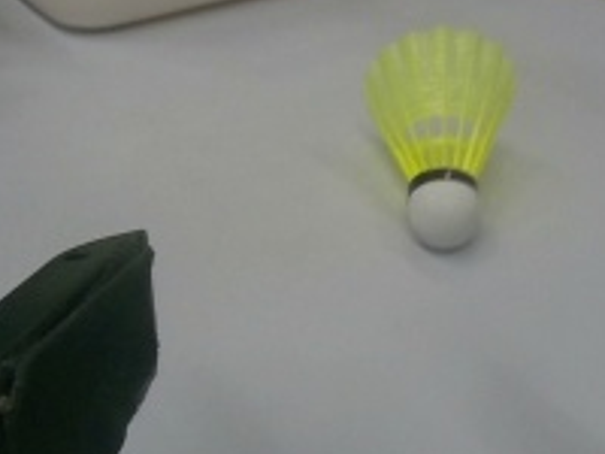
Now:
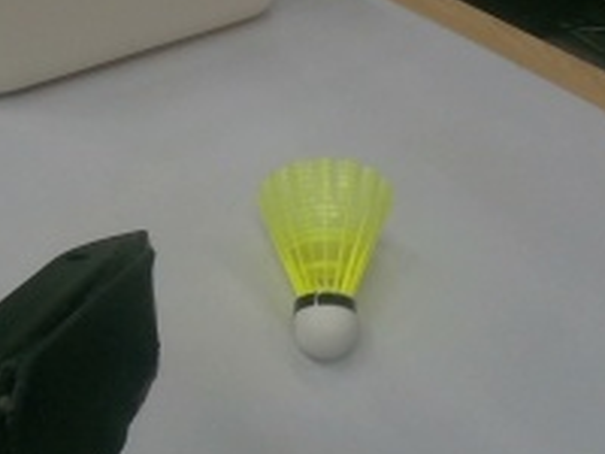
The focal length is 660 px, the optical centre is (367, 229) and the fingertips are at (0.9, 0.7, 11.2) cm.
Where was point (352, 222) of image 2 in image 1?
[473, 97]
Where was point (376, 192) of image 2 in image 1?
[499, 69]
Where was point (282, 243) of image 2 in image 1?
[393, 127]
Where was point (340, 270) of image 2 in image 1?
[460, 147]
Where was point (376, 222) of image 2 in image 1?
[500, 103]
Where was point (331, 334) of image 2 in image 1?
[451, 213]
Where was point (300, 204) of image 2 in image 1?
[414, 78]
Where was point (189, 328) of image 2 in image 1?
[290, 221]
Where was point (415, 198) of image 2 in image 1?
[535, 111]
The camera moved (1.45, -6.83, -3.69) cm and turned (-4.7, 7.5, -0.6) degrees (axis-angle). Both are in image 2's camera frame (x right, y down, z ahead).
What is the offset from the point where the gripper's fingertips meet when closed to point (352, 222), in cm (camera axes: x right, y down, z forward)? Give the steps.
Same point in image 1: (473, 97)
Lens distortion: small
With the camera's turn undone = (473, 97) rotated by (4.7, -7.5, 0.6) degrees = (389, 42)
Shift in y = 42 - 222 = -180 px
Pixels from centre = 42 - 229 = -187 px
Depth = (focal length · move down - pixels from centre · move ahead) / shift = (660 · (-6.83) - (-187) · (-3.69)) / (-180) = (-4507.8 - 690.03) / (-180) = -5197.83 / (-180) = 28.9 cm
Right of the camera = (x - centre x) · depth / focal length = (352 - 367) · 28.9 / 660 = -0.7 cm
Down from the camera = (y - centre y) · depth / focal length = (222 - 229) · 28.9 / 660 = -0.3 cm
From the fingertips = (right, down, depth) - fingertips = (-0.7, -0.3, 28.9) - (0.9, 0.7, 11.2) = (-1.6, -1.0, 17.7) cm
Is that point where the fingertips would close? no
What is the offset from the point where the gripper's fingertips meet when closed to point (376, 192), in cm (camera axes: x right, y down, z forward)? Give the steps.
Same point in image 1: (499, 69)
Lens distortion: small
With the camera's turn undone = (499, 69) rotated by (4.7, -7.5, 0.6) degrees = (415, 15)
Shift in y = 15 - 192 = -177 px
Pixels from centre = 15 - 229 = -214 px
Depth = (focal length · move down - pixels from centre · move ahead) / shift = (660 · (-6.83) - (-214) · (-3.69)) / (-177) = (-4507.8 - 789.66) / (-177) = -5297.46 / (-177) = 29.9 cm
Right of the camera = (x - centre x) · depth / focal length = (376 - 367) · 29.9 / 660 = 0.4 cm
Down from the camera = (y - centre y) · depth / focal length = (192 - 229) · 29.9 / 660 = -1.7 cm
From the fingertips = (right, down, depth) - fingertips = (0.4, -1.7, 29.9) - (0.9, 0.7, 11.2) = (-0.5, -2.4, 18.7) cm
Is that point where the fingertips would close? no
